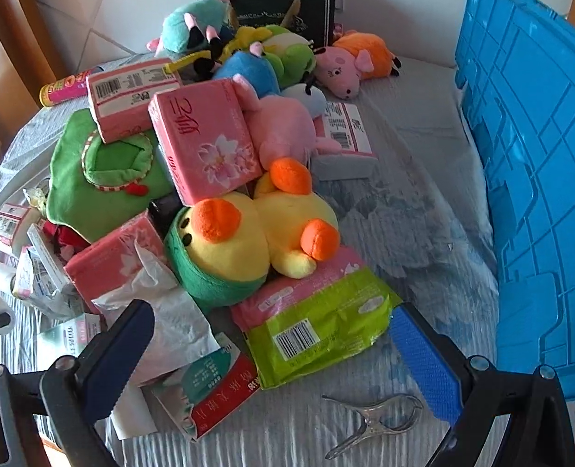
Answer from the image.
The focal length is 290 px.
**Question:** Range to pixel [168, 75]?
A. 44.4 centimeters
B. 30.0 centimeters
**Answer:** B

**Question:** What's the straight distance from pixel [269, 434] over to pixel [184, 443]?
A. 3.0 centimeters
B. 9.4 centimeters
C. 1.7 centimeters
D. 5.3 centimeters
**Answer:** B

**Question:** Please tell me the depth of pixel [184, 443] as seen from the camera.
A. 23.4 centimeters
B. 14.7 centimeters
C. 58.7 centimeters
D. 37.0 centimeters
**Answer:** A

